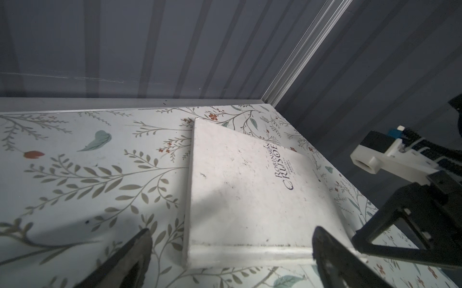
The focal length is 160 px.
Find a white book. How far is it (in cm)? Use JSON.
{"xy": [259, 199], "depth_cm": 16.8}
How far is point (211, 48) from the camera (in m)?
0.256
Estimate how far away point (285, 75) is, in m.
0.455
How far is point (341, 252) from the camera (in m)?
0.071
